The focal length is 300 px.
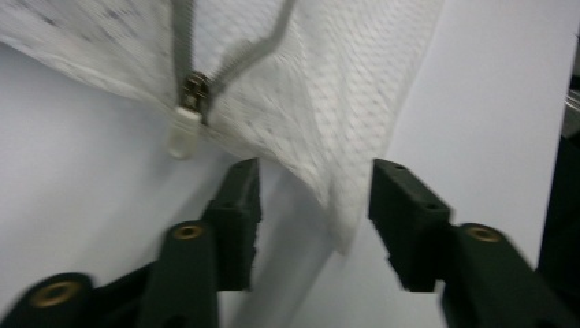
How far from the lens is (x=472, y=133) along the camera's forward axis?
0.531ft

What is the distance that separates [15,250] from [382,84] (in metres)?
0.177

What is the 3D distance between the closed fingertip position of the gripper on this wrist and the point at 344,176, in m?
0.019

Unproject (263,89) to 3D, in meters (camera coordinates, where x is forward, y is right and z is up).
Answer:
(0.121, -0.011, 0.030)

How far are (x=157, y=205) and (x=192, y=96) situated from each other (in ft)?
0.172

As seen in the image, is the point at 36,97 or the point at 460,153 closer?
the point at 36,97

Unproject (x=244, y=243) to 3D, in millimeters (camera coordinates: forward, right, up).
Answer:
(70, -11, -19)

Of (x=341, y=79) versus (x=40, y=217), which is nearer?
(x=40, y=217)

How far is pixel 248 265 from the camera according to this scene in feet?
0.244

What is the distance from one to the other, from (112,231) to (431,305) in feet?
0.443

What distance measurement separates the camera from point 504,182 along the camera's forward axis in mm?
154

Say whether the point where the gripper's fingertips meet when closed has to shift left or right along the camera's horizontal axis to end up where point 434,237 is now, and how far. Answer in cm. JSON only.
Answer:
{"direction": "right", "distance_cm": 2.5}

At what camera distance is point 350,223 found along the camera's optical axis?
0.131 meters

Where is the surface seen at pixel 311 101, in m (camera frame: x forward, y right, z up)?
(0.130, 0.009, 0.027)

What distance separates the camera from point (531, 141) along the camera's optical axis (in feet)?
0.546

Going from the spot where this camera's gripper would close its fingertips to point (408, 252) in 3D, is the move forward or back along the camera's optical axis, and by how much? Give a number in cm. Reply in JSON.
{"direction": "back", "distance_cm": 3.9}

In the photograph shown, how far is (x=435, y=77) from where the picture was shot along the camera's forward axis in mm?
171

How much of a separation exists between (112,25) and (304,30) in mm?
86

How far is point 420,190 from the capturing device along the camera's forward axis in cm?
7.8

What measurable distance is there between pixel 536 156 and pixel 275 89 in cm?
15.1

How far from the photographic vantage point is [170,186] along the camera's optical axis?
12.6 cm

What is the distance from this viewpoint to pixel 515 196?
0.153 meters

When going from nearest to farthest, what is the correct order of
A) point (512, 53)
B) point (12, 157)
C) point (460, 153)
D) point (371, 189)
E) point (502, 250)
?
point (502, 250)
point (371, 189)
point (12, 157)
point (460, 153)
point (512, 53)

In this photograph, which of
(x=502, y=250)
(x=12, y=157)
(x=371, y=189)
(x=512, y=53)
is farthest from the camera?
(x=512, y=53)

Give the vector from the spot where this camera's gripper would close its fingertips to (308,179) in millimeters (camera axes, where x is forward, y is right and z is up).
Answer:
(4, -2, 1)

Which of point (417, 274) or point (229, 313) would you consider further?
point (229, 313)

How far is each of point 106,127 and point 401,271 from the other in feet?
0.425
